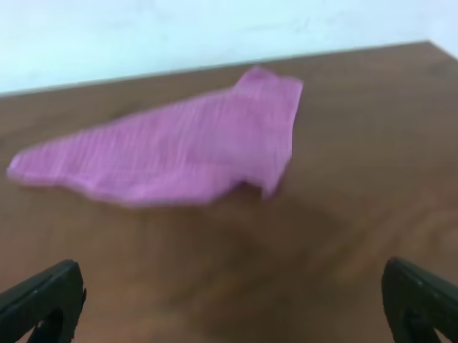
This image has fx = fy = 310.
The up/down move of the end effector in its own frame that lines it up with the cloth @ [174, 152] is 4.8 cm down.
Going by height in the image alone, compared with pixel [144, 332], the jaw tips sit higher.
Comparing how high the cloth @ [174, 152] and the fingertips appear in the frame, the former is higher.
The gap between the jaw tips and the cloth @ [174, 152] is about 24.5 cm.
